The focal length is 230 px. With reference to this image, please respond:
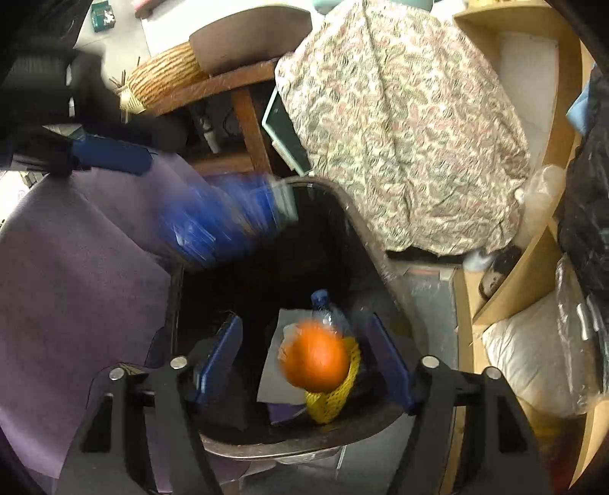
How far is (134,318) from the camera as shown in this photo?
149 mm

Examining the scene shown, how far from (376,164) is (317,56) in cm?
22.9

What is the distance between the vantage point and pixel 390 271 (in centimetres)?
18.8

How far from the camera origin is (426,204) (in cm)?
42.8

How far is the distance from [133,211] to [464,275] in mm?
806

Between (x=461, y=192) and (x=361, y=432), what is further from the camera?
(x=461, y=192)

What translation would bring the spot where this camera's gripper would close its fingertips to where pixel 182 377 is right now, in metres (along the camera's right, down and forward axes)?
(-0.044, 0.006, -0.065)

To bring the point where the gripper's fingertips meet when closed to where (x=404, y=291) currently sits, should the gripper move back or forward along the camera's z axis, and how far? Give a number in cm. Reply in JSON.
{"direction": "forward", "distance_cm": 4.5}

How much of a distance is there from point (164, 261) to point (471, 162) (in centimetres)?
51.0

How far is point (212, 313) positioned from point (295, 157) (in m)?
0.397

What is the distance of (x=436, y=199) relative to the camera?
410 mm

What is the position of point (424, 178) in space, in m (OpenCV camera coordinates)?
(0.232, -0.153, 0.395)

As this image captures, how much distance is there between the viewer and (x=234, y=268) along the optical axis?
1.161 feet

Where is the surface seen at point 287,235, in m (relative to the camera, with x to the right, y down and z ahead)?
(-0.026, -0.032, 0.354)

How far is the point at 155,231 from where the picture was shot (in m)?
0.231

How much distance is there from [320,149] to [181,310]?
15.04 inches

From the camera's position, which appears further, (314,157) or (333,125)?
(314,157)

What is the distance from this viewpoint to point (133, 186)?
18.8 cm

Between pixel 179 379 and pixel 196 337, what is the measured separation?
16.9 cm

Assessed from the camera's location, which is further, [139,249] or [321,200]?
[321,200]

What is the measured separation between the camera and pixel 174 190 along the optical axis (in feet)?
0.844

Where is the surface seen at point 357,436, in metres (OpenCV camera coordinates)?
(0.032, 0.110, 0.108)

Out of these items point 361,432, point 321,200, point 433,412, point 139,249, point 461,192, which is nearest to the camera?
point 433,412

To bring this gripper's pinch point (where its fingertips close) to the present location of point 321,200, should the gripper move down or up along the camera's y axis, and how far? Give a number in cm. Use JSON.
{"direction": "up", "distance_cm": 10.9}

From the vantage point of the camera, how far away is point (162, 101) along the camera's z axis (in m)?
0.409

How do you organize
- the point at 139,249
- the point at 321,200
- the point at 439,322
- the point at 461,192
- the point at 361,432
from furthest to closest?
the point at 439,322 → the point at 461,192 → the point at 321,200 → the point at 139,249 → the point at 361,432

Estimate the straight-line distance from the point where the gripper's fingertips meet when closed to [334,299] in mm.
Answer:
280
